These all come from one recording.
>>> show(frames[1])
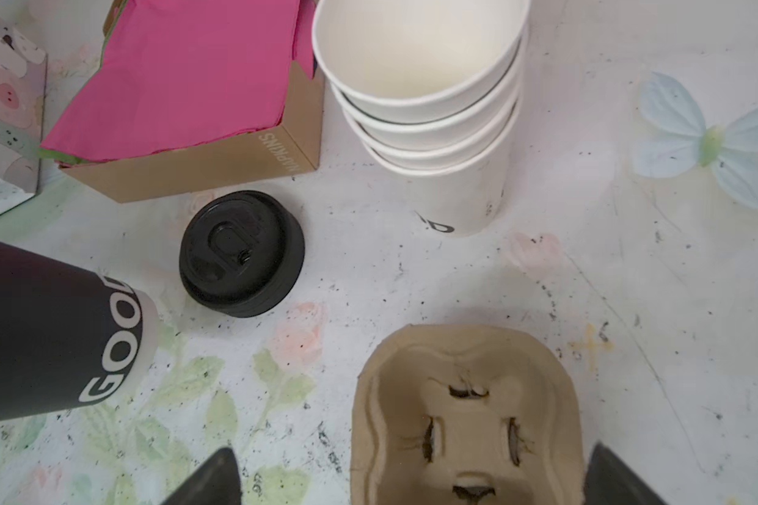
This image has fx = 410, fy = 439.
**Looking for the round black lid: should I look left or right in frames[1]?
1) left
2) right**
1

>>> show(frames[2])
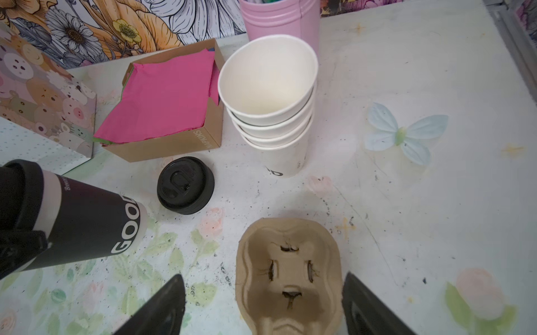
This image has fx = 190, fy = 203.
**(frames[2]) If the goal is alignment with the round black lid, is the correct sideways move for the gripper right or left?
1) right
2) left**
2

